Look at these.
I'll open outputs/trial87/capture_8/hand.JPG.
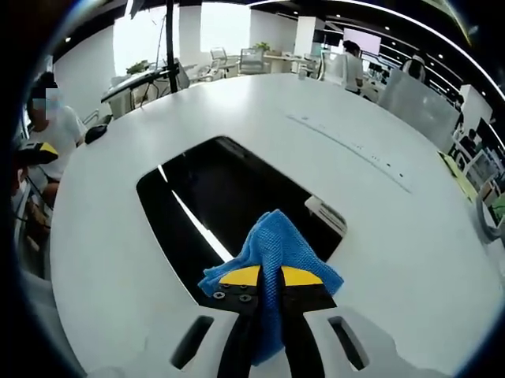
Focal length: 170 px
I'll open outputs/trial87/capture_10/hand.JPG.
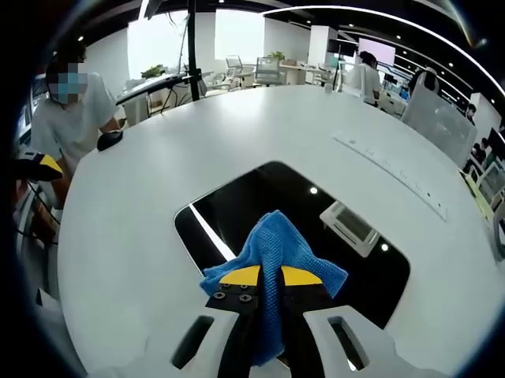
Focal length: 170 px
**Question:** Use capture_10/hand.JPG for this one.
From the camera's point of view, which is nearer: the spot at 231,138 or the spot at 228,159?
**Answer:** The spot at 228,159.

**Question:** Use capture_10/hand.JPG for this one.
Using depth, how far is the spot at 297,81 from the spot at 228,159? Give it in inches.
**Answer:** Approx. 171 inches.

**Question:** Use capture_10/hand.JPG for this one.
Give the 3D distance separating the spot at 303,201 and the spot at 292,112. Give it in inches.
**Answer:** Approx. 13 inches.

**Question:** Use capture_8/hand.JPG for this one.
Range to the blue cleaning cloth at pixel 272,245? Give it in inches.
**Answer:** Approx. 5 inches.

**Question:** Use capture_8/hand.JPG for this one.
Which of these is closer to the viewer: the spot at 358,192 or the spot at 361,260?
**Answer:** The spot at 361,260.

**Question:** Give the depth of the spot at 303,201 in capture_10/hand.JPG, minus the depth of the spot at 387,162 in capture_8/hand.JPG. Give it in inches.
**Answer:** -3 inches.

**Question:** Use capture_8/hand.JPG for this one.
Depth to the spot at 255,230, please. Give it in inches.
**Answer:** Approx. 5 inches.

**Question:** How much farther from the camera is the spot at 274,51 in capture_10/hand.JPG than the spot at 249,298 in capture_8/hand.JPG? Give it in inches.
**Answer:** 116 inches.

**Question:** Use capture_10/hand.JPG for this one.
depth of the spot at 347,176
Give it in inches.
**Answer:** Approx. 9 inches.

